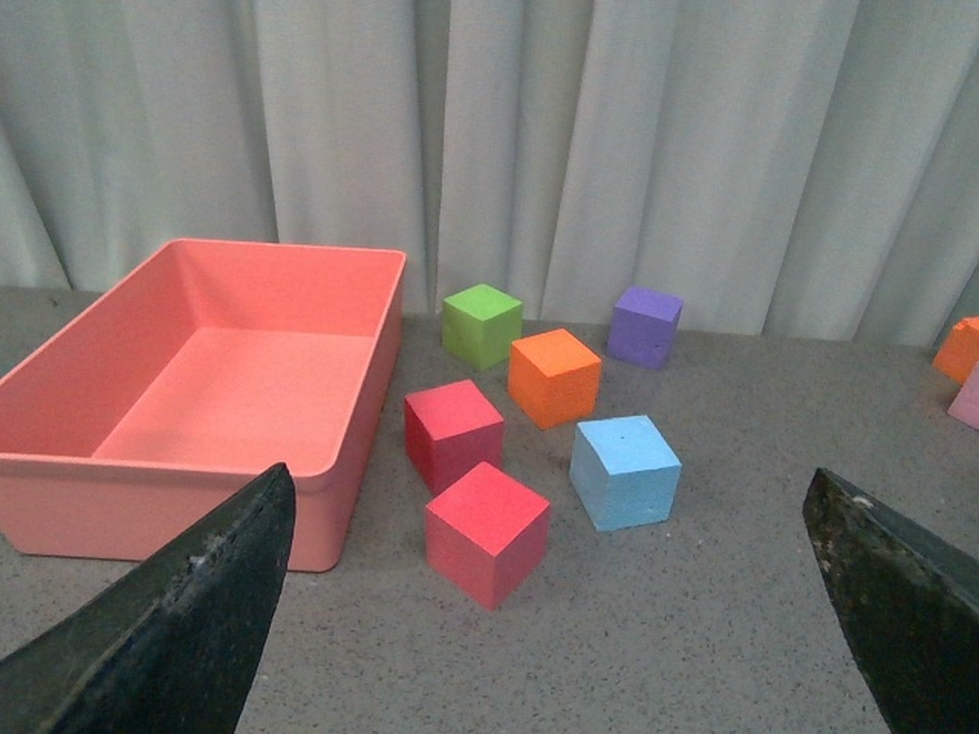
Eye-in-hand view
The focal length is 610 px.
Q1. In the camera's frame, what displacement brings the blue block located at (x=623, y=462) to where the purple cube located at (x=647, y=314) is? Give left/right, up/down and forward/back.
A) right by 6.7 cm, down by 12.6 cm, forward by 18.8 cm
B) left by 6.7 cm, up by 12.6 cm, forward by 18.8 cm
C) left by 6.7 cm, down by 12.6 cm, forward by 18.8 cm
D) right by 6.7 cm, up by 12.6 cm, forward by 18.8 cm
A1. D) right by 6.7 cm, up by 12.6 cm, forward by 18.8 cm

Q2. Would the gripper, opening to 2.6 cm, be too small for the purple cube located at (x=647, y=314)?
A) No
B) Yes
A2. B) Yes

